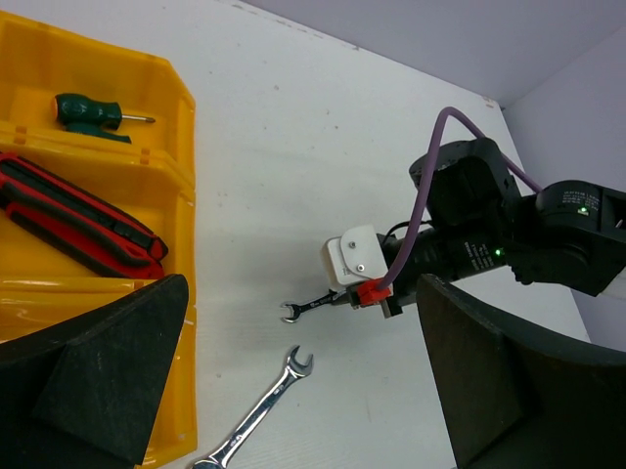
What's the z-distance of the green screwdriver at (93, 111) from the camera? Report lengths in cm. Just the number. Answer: 36.8
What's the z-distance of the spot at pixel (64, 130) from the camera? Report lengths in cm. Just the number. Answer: 37.0
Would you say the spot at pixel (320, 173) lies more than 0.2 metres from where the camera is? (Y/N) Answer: Y.
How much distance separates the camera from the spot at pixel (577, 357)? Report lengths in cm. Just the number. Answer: 6.6
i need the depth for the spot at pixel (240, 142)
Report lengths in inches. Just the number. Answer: 19.1
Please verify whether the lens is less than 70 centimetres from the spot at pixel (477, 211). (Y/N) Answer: Y.
